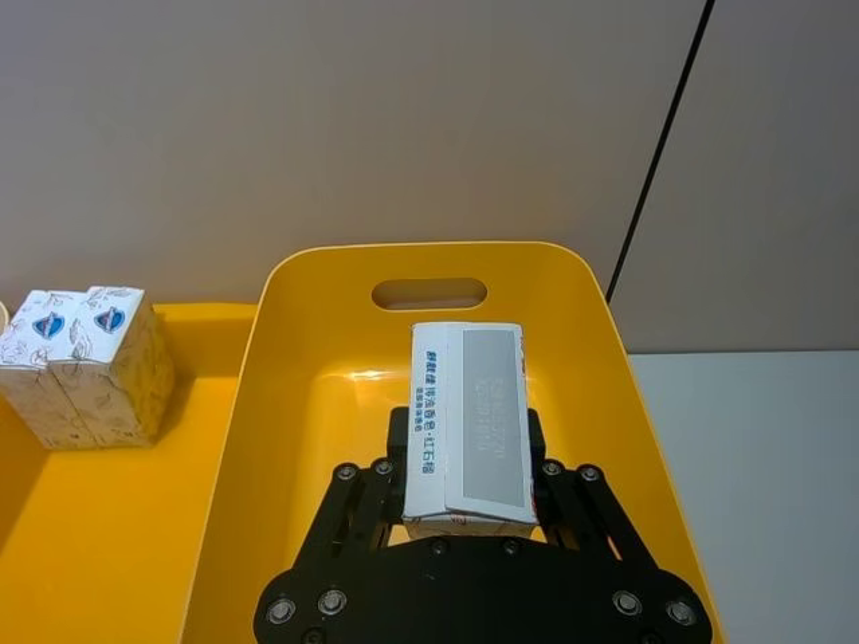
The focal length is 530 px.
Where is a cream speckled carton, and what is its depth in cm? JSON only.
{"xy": [114, 374], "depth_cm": 30.5}
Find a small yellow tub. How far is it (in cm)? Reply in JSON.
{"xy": [329, 349], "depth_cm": 39.3}
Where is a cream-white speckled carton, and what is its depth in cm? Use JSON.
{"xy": [31, 341], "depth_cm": 30.4}
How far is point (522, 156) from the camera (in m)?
0.301
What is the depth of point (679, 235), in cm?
34.5
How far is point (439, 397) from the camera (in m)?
0.155
